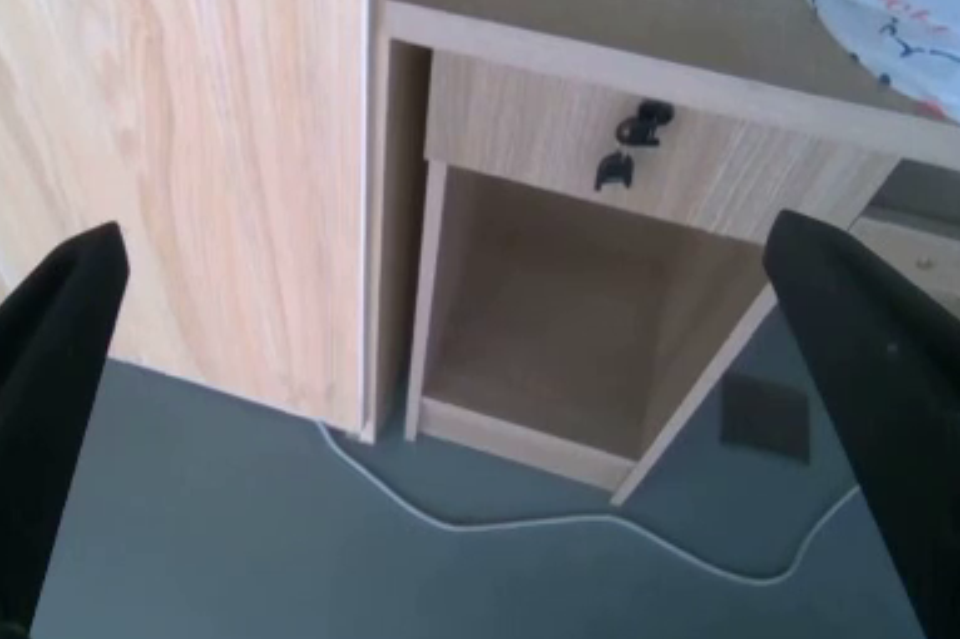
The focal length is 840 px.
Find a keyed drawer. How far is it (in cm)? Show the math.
Position in the image: (520, 124)
Opposite edges: (429, 99), (862, 209)
Size in the image = √((862 - 429)² + (209 - 99)²) = 447 px
Real size ≈ 29.2 cm
Depth = focal length × real size / size in the image = 840 × 29.2 / 447 = 54.9 cm
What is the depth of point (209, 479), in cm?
106.4
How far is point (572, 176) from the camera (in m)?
0.591
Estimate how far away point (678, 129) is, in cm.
52.9
